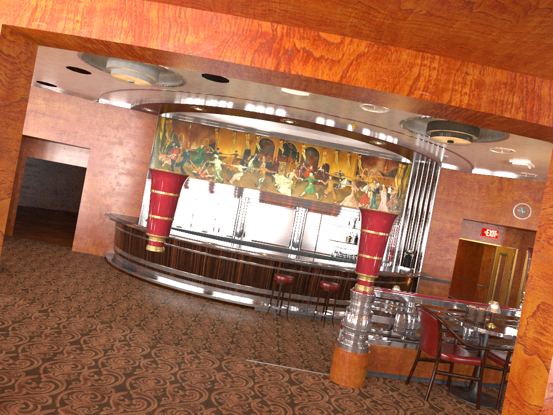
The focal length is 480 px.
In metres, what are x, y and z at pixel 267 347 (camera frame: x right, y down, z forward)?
(-0.12, 1.80, 6.47)

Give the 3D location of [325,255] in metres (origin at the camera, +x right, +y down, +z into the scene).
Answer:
(1.19, 0.99, 11.56)

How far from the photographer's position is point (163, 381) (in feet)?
12.1

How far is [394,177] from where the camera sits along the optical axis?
1167 cm

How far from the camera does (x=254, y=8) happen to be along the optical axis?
1.94 m

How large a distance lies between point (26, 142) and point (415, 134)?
920cm

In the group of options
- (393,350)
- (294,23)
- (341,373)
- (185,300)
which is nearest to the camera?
(294,23)

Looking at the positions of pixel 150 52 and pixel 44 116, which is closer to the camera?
pixel 150 52

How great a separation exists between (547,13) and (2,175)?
238 centimetres

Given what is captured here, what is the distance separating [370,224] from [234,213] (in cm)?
773

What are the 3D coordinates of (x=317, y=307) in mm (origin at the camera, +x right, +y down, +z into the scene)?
(779, 1764, 9030)

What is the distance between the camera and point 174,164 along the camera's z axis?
11.6 meters

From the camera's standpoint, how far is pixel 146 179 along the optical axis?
455 inches

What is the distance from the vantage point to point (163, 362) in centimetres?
409

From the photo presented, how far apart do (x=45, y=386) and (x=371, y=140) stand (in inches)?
299

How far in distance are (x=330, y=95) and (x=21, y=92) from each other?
4.94ft

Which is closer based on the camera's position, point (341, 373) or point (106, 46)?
point (106, 46)

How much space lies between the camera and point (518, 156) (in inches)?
342

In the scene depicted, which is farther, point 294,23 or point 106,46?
point 106,46

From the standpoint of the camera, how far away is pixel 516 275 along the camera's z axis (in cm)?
1190

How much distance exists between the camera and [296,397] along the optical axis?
3.86 meters

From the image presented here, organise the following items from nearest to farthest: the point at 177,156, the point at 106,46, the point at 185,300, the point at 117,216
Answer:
the point at 106,46 → the point at 185,300 → the point at 117,216 → the point at 177,156

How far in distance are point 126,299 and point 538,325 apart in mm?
6564
